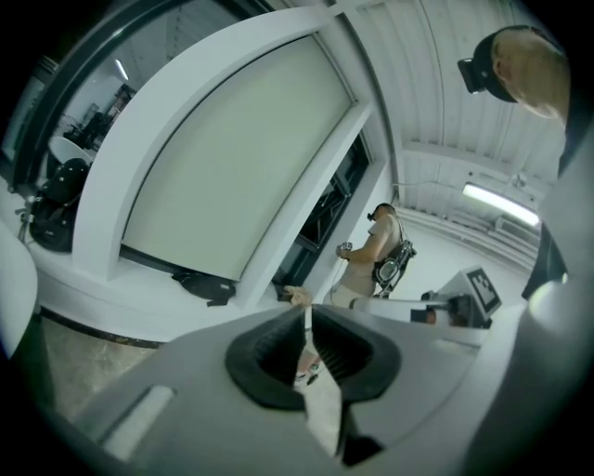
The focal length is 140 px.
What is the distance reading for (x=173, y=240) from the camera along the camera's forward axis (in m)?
0.569

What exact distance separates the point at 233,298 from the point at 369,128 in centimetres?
207.0

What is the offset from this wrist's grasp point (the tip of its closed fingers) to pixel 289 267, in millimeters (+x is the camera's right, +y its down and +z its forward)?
(-149, 307, 1508)

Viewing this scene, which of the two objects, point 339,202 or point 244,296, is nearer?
point 244,296

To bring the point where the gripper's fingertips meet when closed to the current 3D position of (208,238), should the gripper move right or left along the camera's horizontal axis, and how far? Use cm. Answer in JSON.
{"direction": "left", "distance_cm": 52.6}

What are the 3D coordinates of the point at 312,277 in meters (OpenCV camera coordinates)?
(0.125, 0.457, 1.524)

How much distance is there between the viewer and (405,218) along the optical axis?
2.268 m

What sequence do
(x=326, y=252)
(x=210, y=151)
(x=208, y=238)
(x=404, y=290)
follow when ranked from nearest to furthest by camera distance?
(x=210, y=151)
(x=208, y=238)
(x=326, y=252)
(x=404, y=290)

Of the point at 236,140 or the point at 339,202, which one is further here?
the point at 339,202

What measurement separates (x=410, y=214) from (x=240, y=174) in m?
2.665

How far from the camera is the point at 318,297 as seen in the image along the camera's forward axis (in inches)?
57.84

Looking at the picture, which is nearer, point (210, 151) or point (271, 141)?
point (210, 151)

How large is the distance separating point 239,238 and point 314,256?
3.110 ft

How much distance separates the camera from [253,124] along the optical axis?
627mm

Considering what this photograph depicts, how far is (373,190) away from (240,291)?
1.687 m

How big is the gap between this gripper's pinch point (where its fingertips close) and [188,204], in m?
0.759

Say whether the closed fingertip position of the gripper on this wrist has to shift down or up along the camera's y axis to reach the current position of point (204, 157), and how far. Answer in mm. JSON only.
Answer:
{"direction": "up", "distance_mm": 437}

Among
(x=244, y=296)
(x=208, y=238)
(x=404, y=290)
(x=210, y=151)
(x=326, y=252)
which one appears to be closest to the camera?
(x=210, y=151)

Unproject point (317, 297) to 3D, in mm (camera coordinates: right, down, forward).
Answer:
(184, 672, 1453)

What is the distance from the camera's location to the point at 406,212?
212.8cm

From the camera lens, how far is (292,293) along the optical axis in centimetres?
132.0

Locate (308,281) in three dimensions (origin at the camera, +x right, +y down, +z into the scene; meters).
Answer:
(0.085, 0.503, 1.532)

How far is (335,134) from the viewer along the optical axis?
37.99 inches

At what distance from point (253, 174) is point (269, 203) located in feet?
0.700

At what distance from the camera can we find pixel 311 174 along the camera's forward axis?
3.039ft

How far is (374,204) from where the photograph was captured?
1.650 metres

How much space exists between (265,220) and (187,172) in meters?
0.543
